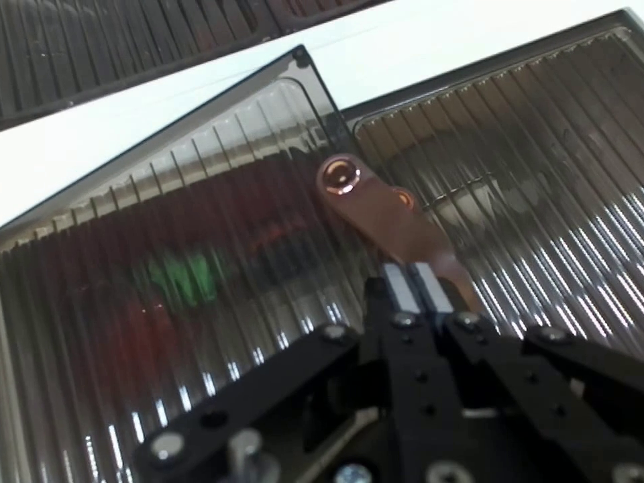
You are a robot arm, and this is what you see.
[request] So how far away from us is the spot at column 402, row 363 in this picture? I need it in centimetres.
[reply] about 10.5 cm
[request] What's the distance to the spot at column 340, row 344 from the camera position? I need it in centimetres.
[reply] about 11.6 cm
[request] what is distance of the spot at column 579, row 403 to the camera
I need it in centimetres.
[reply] about 9.0 cm
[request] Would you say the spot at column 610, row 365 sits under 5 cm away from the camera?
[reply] no
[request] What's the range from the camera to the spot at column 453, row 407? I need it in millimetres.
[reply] about 91 mm
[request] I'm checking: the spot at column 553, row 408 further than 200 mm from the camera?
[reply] no
